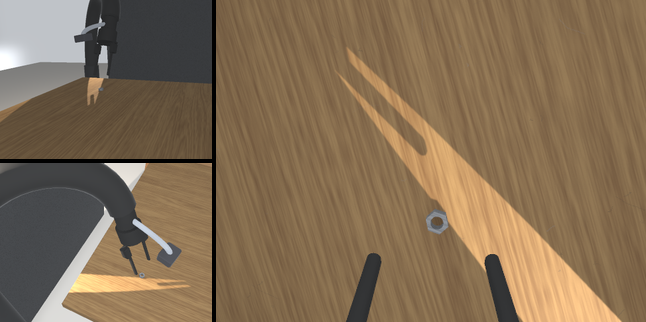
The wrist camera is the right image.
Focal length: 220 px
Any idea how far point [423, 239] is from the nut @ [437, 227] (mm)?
17 mm
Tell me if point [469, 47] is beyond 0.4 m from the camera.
No
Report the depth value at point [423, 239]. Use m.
0.183 m
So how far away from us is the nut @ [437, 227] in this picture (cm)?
17.7 cm
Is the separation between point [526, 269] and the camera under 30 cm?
Yes
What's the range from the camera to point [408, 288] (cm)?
18.7 cm
